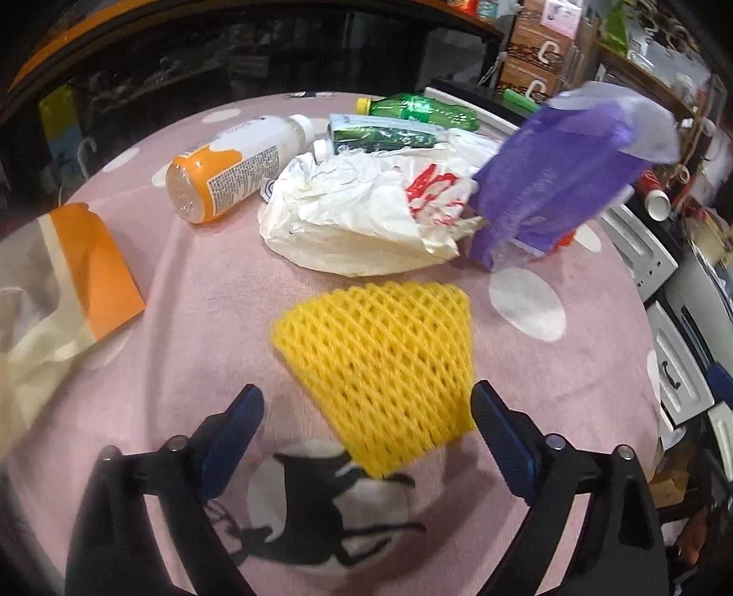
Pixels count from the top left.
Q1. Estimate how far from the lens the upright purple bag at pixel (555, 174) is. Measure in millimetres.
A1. 93 millimetres.

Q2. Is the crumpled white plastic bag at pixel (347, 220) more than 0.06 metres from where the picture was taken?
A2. Yes.

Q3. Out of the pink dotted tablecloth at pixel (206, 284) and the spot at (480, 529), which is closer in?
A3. The spot at (480, 529).

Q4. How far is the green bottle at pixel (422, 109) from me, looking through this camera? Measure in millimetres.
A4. 277 millimetres.

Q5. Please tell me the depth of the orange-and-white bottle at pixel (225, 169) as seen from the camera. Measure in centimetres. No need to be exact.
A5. 16 centimetres.

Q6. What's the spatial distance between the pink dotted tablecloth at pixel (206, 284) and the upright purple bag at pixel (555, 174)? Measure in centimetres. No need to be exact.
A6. 20 centimetres.

